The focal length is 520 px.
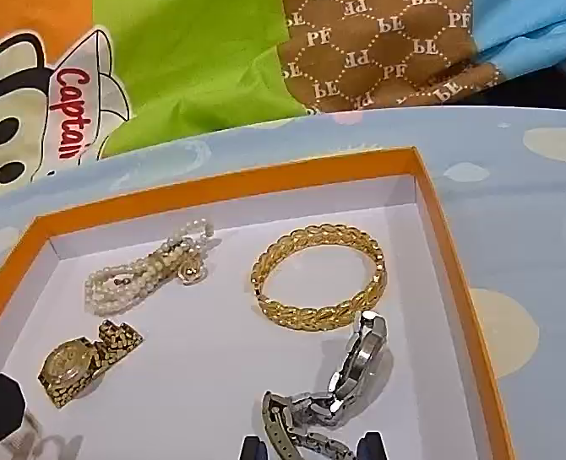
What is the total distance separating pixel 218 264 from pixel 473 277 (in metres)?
0.116

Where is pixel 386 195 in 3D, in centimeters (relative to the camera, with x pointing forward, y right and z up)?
(25.3, 5.0, 1.8)

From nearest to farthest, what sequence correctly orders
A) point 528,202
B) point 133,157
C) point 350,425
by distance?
point 350,425 → point 528,202 → point 133,157

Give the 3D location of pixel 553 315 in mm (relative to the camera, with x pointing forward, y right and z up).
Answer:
(177, 102, -29)

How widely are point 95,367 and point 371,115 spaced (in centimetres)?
23.9

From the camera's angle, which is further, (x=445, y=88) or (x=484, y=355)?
(x=445, y=88)

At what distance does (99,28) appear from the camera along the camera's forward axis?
1.257 ft

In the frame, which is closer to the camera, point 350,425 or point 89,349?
point 350,425

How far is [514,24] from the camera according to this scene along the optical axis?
1.133ft

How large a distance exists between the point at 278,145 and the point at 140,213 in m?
0.105

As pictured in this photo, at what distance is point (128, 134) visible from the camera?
0.377 m

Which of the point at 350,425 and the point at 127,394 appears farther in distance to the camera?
the point at 127,394

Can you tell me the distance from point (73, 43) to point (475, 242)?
1.126ft

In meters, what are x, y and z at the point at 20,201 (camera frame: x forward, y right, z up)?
(0.367, -0.200, 0.029)

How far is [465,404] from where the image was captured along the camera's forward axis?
0.506ft

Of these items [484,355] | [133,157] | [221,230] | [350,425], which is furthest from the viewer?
[133,157]

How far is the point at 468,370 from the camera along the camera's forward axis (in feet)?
0.501

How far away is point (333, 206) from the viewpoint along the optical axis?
0.258 meters

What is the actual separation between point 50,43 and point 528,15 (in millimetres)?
374

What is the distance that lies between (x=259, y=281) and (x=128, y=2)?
28.2 centimetres

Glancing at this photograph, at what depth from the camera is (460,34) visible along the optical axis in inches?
13.48

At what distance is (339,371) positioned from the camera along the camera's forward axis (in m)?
0.160

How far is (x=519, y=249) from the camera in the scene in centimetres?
21.2
